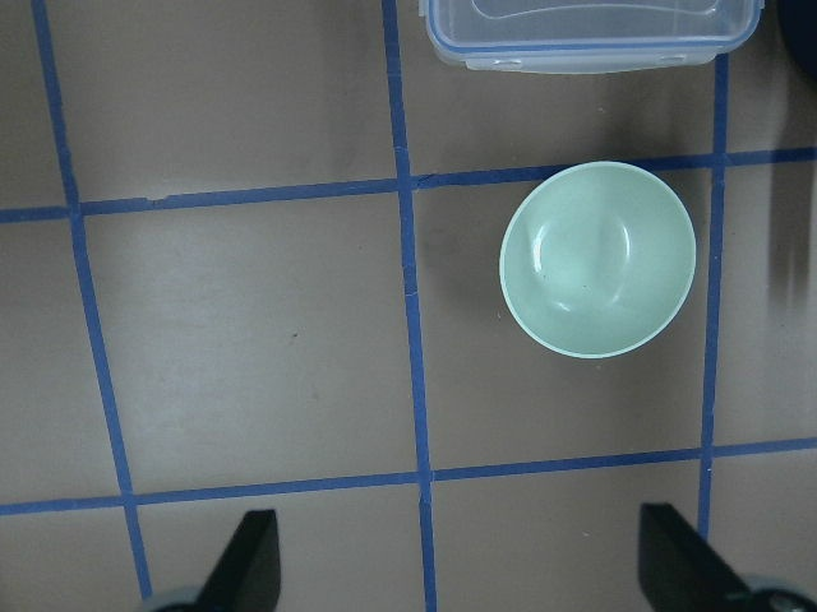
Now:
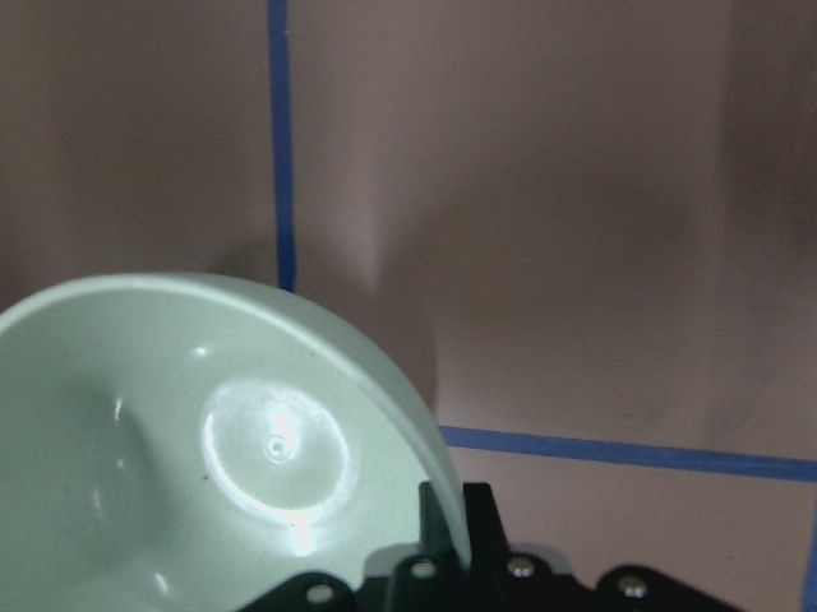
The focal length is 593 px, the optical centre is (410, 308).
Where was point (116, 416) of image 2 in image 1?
out of view
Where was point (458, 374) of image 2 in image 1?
[205, 159]
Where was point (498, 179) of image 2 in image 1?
[208, 25]
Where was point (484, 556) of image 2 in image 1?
on the gripper
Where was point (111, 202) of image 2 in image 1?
out of view
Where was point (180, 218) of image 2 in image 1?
out of view
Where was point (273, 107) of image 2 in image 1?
out of view
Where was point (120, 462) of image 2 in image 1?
out of view
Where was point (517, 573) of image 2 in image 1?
on the gripper
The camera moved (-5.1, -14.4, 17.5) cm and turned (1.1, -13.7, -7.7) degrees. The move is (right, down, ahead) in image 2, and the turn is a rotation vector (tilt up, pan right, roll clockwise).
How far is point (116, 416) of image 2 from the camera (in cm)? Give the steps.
In image 1: out of view, so can't triangulate
Depth by eye ≈ 19.2 cm
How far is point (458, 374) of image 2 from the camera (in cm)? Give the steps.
In image 1: (205, 159)
Lens distortion: small
Without the rotation = (205, 159) rotated by (-1.1, 13.7, 7.7) degrees = (374, 162)
Parallax in y = 162 - 374 = -212 px
Pixels from centre = 162 - 308 = -146 px
Depth = (focal length · move down - pixels from centre · move ahead) / parallax = (593 · (-14.4) - (-146) · 17.5) / (-212) = (-8539.2 - (-2555)) / (-212) = -5984.2 / (-212) = 28.2 cm
